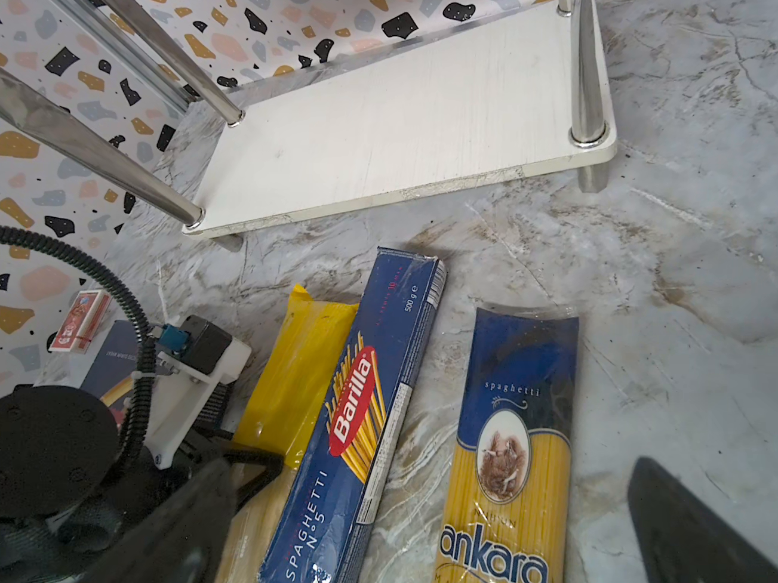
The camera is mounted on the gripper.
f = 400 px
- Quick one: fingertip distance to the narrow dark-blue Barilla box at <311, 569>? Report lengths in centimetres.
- Approx. 26.1 cm
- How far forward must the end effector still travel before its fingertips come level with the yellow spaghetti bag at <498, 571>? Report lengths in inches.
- Approx. 3.1 in
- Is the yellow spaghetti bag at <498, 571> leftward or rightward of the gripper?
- Right
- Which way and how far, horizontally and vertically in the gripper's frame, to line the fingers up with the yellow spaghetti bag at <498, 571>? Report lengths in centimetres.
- Right: 4.0 cm, down: 18.9 cm
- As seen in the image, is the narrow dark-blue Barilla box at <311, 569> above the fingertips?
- No
